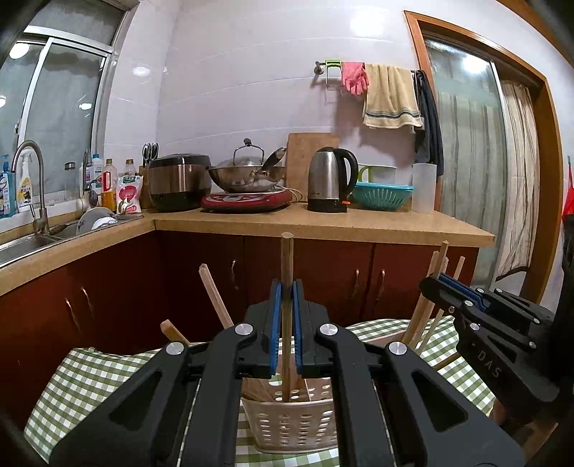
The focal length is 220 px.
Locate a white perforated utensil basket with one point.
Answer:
(287, 424)

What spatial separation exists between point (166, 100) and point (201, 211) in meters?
1.06

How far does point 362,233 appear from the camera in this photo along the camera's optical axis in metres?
0.55

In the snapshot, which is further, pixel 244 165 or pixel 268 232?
pixel 244 165

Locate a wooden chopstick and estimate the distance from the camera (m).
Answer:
(287, 259), 0.110 m

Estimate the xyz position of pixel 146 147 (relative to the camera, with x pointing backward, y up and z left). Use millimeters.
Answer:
(-879, 419, 699)

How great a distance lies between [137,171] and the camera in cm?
102.8

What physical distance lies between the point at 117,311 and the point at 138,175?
70.1cm

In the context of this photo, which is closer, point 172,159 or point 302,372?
point 302,372

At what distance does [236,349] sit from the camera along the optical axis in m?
0.07

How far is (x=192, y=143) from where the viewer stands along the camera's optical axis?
120.3cm

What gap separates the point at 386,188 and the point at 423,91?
636mm

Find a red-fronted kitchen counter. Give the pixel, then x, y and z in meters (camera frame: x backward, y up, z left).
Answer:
[323, 223], at (-0.601, 0.024, -0.098)

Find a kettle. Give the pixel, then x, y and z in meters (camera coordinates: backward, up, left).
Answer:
[330, 180], at (-0.750, 0.181, -0.150)

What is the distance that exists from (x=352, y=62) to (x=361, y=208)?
759 mm

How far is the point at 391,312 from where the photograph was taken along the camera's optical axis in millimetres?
596

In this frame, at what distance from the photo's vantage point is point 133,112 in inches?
39.61

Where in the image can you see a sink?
[22, 248]

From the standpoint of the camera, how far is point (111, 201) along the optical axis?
78.5cm

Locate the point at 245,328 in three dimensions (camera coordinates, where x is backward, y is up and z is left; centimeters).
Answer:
(-7.6, -3.6, 1.6)

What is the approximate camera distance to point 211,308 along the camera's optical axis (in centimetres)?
72.9

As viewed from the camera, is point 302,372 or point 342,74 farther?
point 342,74
